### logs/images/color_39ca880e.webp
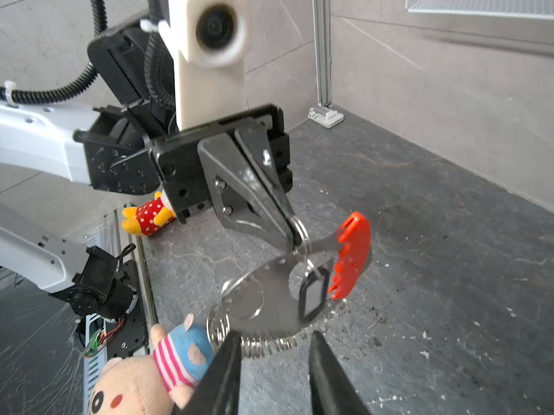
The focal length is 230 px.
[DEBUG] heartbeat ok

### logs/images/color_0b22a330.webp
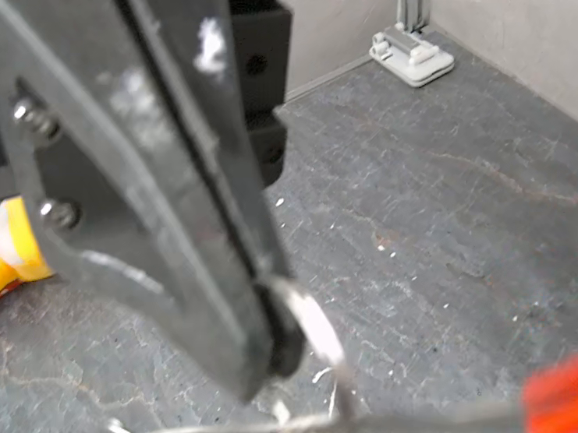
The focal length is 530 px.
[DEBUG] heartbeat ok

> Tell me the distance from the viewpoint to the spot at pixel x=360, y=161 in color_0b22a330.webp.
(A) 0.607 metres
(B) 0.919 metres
(A) 0.607 metres
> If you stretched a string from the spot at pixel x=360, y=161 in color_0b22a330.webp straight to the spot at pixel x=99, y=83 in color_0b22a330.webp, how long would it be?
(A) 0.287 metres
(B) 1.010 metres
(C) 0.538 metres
(C) 0.538 metres
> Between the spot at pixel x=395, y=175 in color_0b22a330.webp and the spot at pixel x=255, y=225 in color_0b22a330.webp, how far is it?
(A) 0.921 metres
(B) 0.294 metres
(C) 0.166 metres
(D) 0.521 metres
(D) 0.521 metres
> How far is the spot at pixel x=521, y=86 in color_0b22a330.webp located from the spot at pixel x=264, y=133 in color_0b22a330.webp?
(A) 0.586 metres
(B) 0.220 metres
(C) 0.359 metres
(A) 0.586 metres
